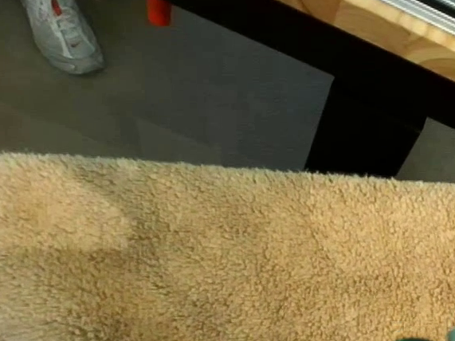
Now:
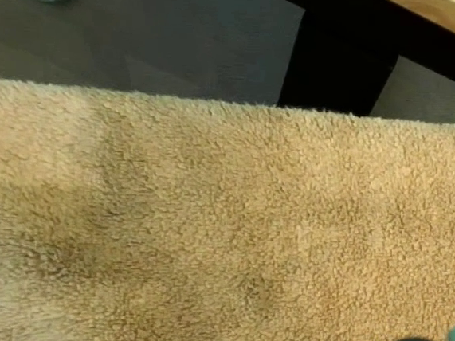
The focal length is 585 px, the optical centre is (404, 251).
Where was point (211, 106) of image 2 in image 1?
[255, 174]
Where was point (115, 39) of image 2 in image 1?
[140, 108]
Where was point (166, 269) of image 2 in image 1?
out of view
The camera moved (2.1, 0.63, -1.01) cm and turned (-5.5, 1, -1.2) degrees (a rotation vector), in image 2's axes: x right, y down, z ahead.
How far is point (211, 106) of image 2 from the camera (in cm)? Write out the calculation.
In image 1: (255, 174)
Lens distortion: small
With the camera's turn undone = (255, 174) rotated by (5.5, -1, 1.2) degrees = (244, 112)
Parallax in x = 244 - 211 = 33 px
Pixels from centre = 244 - 404 = -160 px
Depth = (focal length * move right - pixels from centre * move ahead) / parallax = (585 * 2.1 - (-160) * (-1.01)) / 33 = (1228.5 - 161.6) / 33 = 1066.9 / 33 = 32.3 cm
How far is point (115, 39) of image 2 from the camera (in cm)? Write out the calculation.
In image 1: (140, 108)
Lens distortion: small
With the camera's turn undone = (140, 108) rotated by (5.5, -1, 1.2) degrees = (123, 40)
Parallax in x = 123 - 115 = 8 px, too small to triangulate
Estimated depth ≈ 115.1 cm
